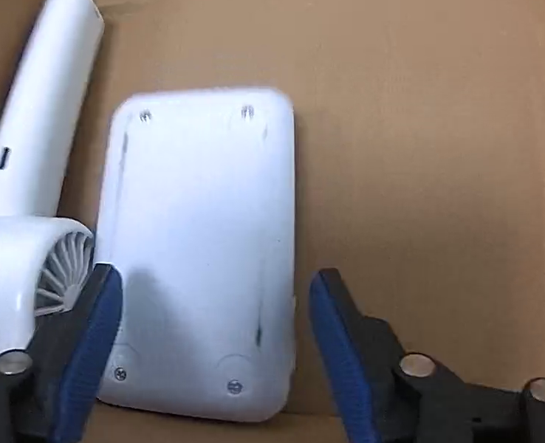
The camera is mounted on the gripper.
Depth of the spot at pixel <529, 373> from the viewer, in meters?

approx. 0.133 meters

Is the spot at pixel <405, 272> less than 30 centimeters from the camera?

yes

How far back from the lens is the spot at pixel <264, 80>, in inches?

approx. 6.7 inches

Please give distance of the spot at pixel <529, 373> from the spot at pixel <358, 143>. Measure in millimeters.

approx. 104 millimeters

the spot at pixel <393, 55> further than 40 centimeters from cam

no

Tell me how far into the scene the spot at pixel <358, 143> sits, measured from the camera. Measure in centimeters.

approx. 15.9 centimeters

